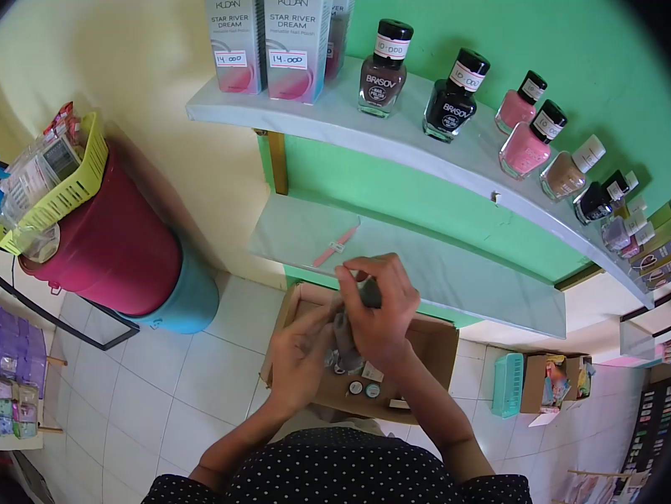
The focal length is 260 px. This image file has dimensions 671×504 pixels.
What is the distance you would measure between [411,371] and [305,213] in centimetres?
25.7

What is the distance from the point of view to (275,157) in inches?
12.42

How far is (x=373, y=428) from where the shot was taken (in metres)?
0.555

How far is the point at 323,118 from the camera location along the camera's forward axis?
0.135 meters

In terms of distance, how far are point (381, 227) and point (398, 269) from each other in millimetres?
162

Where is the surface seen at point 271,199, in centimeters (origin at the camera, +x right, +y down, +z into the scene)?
(-9.7, -8.0, 38.0)

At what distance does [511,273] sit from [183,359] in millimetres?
1066

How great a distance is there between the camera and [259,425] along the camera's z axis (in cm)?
21.8

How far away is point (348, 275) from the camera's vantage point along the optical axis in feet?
0.748

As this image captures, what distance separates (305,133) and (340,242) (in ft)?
0.731

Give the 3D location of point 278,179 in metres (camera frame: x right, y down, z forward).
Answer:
(-0.080, -0.104, 0.352)

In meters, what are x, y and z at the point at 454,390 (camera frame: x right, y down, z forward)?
(0.505, 0.564, 0.878)

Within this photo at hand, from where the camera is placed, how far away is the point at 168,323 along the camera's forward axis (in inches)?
25.03

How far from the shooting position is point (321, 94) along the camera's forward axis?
0.463 feet

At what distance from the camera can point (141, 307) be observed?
51.6 cm

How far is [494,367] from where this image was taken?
919 millimetres
